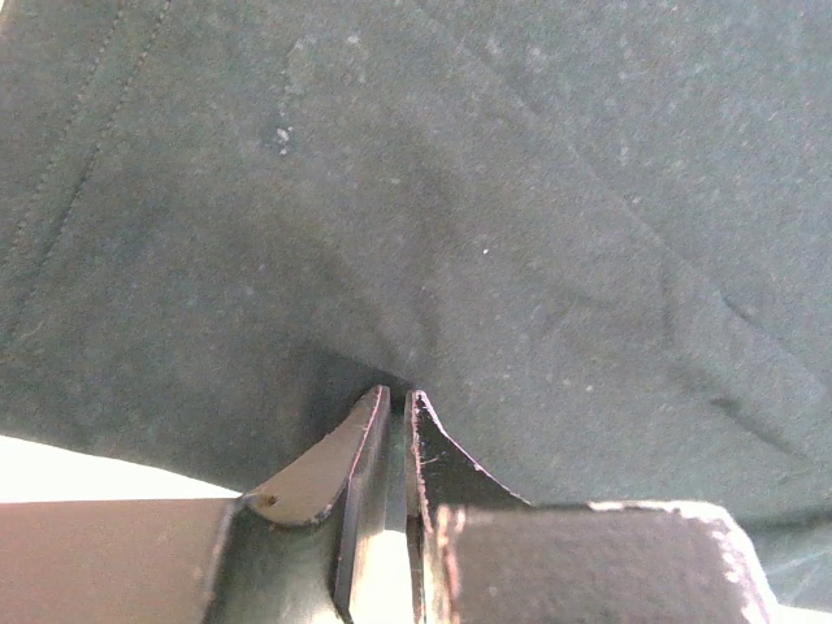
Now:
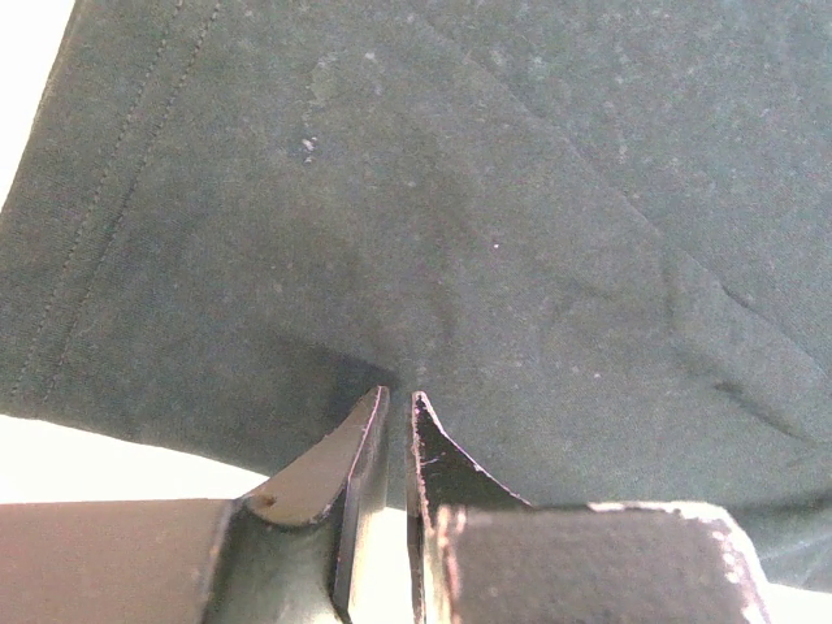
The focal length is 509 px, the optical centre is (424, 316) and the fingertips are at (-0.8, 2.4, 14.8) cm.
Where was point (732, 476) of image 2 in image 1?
[724, 493]
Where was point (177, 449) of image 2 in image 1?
[136, 461]
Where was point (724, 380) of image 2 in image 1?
[721, 396]
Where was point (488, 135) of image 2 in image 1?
[480, 131]
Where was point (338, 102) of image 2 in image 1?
[317, 89]
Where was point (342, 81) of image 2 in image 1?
[322, 66]
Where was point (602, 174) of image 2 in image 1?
[601, 177]
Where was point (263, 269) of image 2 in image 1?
[232, 270]
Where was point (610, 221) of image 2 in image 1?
[608, 227]
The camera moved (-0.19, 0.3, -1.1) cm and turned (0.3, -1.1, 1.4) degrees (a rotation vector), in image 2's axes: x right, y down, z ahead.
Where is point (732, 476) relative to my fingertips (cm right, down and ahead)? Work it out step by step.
In image 1: (724, 493)
Lens distortion: too large to triangulate
Estimated depth: about 22.7 cm
Right of the camera: about 14.0 cm
Down from the camera: about 7.3 cm
From the fingertips = (right, down, depth) - fingertips = (14.0, 7.3, 22.7) - (-0.8, 2.4, 14.8) = (14.8, 4.9, 7.9) cm
Would the fingertips close on that exact spot? no
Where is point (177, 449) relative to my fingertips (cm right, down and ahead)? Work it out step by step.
In image 1: (136, 461)
Lens distortion: small
With the camera's turn undone = (136, 461) rotated by (-0.3, 1.1, -1.4) degrees = (152, 469)
Shift in x = 152 - 177 = -25 px
Pixels from centre = 152 - 424 = -272 px
Depth = (focal length * move right - pixels from centre * move ahead) / shift = (509 * (-0.19) - (-272) * (-1.1)) / (-25) = (-96.71 - 299.2) / (-25) = -395.91 / (-25) = 15.8 cm
Right of the camera: about -7.8 cm
Down from the camera: about 4.2 cm
From the fingertips = (right, down, depth) - fingertips = (-7.8, 4.2, 15.8) - (-0.8, 2.4, 14.8) = (-7.0, 1.8, 1.0) cm
Would the fingertips close on that exact spot? no
